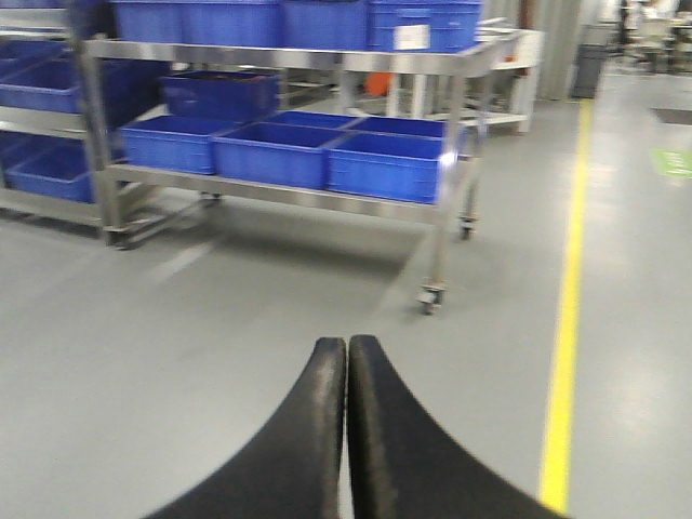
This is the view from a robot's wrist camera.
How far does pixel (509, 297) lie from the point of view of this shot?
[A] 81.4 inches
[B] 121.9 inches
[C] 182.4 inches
[A]
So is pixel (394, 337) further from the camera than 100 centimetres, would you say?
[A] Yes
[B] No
[A]
